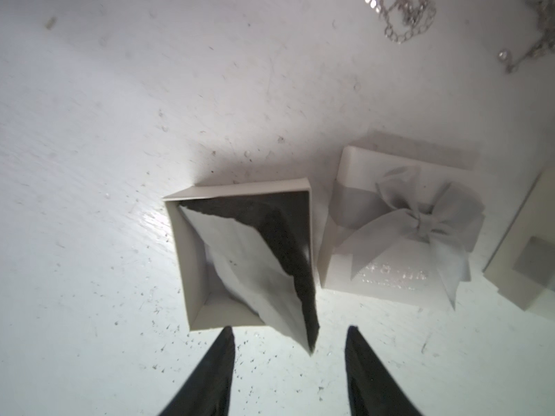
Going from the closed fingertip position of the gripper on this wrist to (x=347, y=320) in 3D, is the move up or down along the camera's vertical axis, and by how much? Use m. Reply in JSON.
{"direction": "down", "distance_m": 0.024}

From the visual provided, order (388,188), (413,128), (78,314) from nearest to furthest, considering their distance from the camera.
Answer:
(388,188) → (413,128) → (78,314)

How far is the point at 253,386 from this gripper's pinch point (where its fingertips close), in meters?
0.117

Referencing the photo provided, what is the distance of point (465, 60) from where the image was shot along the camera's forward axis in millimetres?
120

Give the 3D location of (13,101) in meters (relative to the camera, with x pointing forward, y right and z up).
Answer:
(0.141, -0.150, 0.057)

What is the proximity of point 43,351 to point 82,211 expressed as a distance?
0.113 metres

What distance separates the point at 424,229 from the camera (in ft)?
0.366

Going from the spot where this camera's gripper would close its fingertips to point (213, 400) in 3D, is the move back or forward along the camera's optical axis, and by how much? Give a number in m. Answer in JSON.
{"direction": "back", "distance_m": 0.024}

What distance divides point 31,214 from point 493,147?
28.5 cm

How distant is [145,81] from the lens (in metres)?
0.133

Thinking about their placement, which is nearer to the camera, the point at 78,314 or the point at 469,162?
the point at 469,162

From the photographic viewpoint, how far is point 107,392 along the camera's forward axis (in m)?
0.190

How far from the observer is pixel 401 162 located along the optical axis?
11.1 cm

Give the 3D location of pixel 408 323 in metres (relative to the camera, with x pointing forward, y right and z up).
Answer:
(0.159, 0.092, -0.075)

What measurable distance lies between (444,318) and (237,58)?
20.3cm

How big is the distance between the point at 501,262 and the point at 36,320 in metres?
0.314

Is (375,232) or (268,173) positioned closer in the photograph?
(375,232)

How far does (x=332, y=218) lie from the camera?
13.1 centimetres

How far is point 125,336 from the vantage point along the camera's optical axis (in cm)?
17.6

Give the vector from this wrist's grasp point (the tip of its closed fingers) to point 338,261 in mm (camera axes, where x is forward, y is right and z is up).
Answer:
(30, 27, 23)

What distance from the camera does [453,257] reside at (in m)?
0.117

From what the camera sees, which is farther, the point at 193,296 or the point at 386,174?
the point at 193,296

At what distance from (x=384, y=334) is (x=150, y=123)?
0.652 ft

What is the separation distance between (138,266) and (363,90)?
6.85 inches

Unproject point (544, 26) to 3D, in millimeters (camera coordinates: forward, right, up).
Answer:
(114, 140, 89)

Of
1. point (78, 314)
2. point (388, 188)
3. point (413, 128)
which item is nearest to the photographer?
point (388, 188)

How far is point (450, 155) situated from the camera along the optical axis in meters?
0.131
